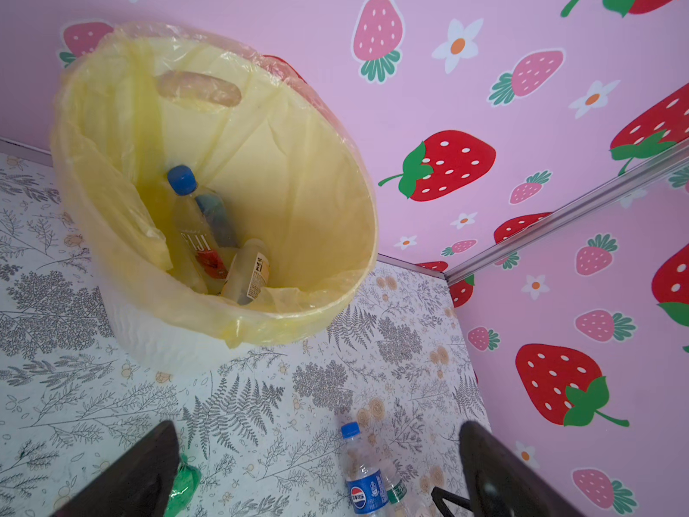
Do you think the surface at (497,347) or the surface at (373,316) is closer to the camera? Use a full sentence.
Looking at the surface at (497,347) and the surface at (373,316), what sits nearer the lens is the surface at (373,316).
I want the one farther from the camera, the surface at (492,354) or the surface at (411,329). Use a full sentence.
In terms of distance to the camera, between the surface at (492,354) and the surface at (411,329) the larger belongs to the surface at (492,354).
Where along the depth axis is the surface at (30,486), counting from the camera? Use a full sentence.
From the lens, the surface at (30,486) is about 265 mm away.
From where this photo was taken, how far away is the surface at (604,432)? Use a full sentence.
Relative to the camera, the surface at (604,432) sits at a depth of 642 mm.
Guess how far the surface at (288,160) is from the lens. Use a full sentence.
The z-distance from the camera to the surface at (288,160) is 379 mm.
